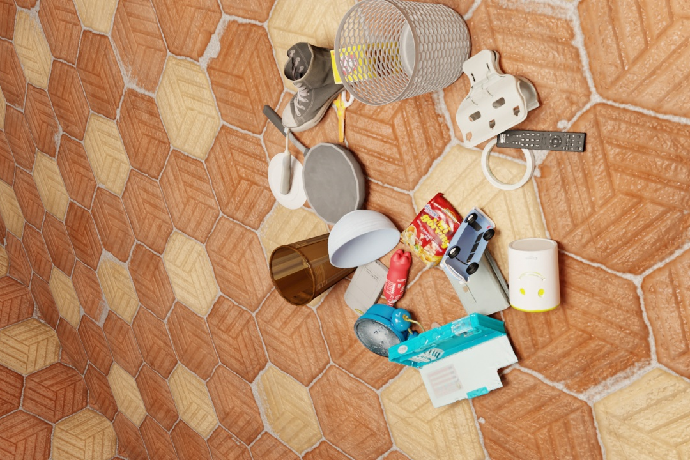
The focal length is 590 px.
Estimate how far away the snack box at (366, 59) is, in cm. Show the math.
Edges: (332, 66), (399, 57)
True span across the view ≈ 12.3 cm
Apparent span = √((399 − 332)² + (66 − 57)²) = 68 px
Distance from the camera = focal length × true span / apparent span = 590 × 12.3 / 68 = 106.7 cm
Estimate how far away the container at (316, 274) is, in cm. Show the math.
Edges: (270, 276), (329, 234)
True span across the view ≈ 15.4 cm
Apparent span = √((329 − 270)² + (276 − 234)²) = 72 px
Distance from the camera = focal length × true span / apparent span = 590 × 15.4 / 72 = 126.2 cm
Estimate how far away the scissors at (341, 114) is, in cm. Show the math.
Edges: (351, 95), (340, 143)
True span across the view ≈ 10.1 cm
Apparent span = √((351 − 340)² + (143 − 95)²) = 49 px
Distance from the camera = focal length × true span / apparent span = 590 × 10.1 / 49 = 121.6 cm
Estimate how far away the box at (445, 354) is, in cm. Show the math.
Edges: (394, 362), (500, 320)
True span across the view ≈ 22.2 cm
Apparent span = √((500 − 394)² + (362 − 320)²) = 114 px
Distance from the camera = focal length × true span / apparent span = 590 × 22.2 / 114 = 114.9 cm
